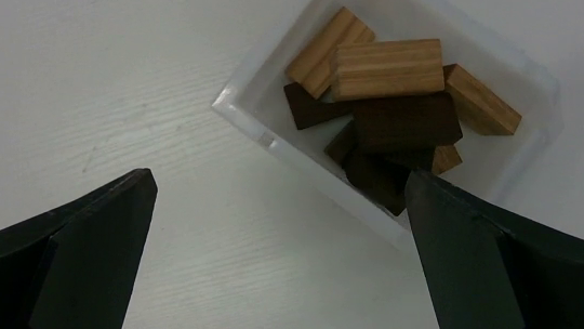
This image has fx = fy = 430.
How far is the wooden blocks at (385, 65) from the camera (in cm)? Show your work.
Actual size ≈ 3.0 cm
Opposite edges: (383, 41), (388, 96)
Apparent size = √((388 - 383)² + (96 - 41)²) = 55 px
Depth = focal length · actual size / apparent size = 430 · 3.0 / 55 = 23.5 cm
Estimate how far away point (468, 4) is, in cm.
29.5
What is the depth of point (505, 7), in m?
0.295
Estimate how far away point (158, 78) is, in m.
0.300
